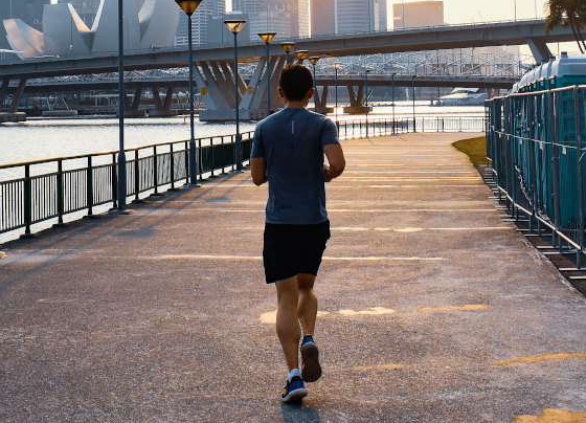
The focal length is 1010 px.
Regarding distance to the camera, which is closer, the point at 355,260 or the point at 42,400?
the point at 42,400

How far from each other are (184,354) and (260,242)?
260 inches

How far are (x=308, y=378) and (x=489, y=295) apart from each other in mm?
3987

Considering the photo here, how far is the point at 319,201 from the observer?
19.9 ft

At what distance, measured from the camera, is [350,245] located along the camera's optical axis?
13.4 metres

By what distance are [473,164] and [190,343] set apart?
24914mm

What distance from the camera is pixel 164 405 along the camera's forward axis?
5.96 meters

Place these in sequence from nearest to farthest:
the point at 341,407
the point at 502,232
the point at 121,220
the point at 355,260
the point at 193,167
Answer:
the point at 341,407 → the point at 355,260 → the point at 502,232 → the point at 121,220 → the point at 193,167

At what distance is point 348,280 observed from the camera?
418 inches

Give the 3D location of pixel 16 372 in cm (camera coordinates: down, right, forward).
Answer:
(109, -188, 683)

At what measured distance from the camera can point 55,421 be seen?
5.68 metres

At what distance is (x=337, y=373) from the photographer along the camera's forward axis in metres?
6.70

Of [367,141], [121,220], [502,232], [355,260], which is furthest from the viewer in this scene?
[367,141]

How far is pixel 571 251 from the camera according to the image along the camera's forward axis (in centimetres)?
1224

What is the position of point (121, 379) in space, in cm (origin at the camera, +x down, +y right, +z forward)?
(110, -112, 660)

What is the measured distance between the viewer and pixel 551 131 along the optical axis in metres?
12.3

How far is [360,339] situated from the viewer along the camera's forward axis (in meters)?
7.71

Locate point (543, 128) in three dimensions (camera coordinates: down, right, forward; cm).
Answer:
(-118, 356, 1430)

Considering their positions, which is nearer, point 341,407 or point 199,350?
point 341,407

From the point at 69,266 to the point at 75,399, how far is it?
587 centimetres

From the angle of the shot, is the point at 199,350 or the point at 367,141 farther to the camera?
the point at 367,141

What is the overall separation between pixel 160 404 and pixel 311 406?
35.4 inches

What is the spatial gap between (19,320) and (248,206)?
424 inches
